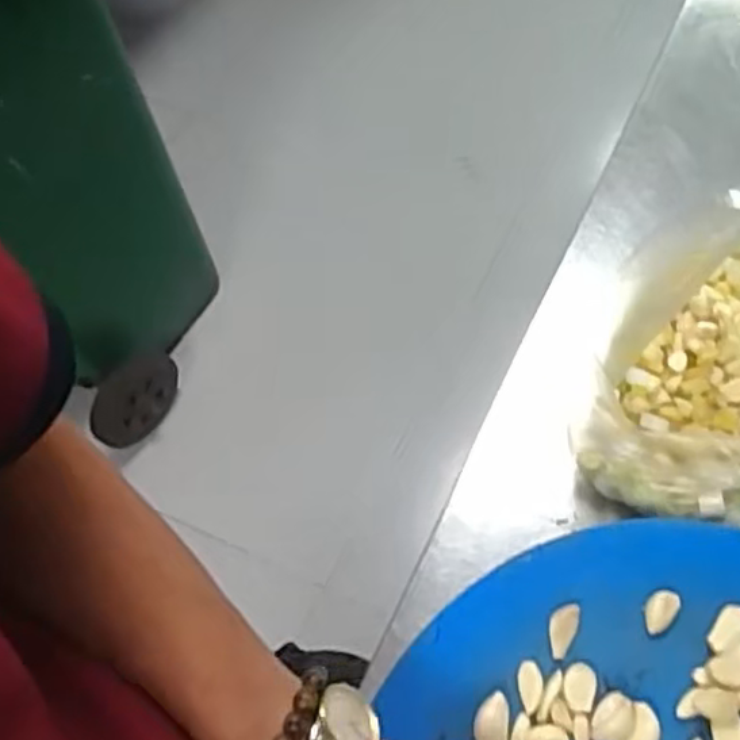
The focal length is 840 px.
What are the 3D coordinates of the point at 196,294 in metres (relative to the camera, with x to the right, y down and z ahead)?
(-0.312, -0.152, 1.646)

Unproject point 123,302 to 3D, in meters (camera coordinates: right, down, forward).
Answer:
(-0.381, -0.118, 1.423)

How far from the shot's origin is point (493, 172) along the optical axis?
1.86 m

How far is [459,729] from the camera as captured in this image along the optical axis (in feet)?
1.73

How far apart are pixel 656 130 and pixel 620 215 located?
118 millimetres

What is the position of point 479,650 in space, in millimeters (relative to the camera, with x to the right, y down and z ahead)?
(73, 172, 543)

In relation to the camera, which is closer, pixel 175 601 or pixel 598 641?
pixel 175 601

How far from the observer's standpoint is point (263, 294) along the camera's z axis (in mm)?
1911

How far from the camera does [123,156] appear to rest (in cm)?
133.6

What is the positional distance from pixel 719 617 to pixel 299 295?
4.841ft

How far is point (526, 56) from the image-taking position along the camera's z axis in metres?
1.94

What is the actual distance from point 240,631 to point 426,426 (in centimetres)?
125.2

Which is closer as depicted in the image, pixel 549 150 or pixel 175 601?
pixel 175 601

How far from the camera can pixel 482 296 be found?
1810 millimetres

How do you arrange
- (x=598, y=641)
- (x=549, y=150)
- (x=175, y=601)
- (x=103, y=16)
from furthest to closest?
(x=549, y=150) → (x=103, y=16) → (x=598, y=641) → (x=175, y=601)

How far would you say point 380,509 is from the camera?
1.57 metres

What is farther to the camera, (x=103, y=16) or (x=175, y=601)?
(x=103, y=16)

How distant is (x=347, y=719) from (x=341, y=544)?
3.412 ft

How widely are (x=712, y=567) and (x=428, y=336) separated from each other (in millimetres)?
1314

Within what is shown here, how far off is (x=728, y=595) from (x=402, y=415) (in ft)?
3.98

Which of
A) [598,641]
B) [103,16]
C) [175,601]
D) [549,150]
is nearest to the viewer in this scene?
[175,601]

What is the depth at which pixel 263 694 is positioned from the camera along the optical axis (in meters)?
0.45

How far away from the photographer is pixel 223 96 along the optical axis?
2010 mm
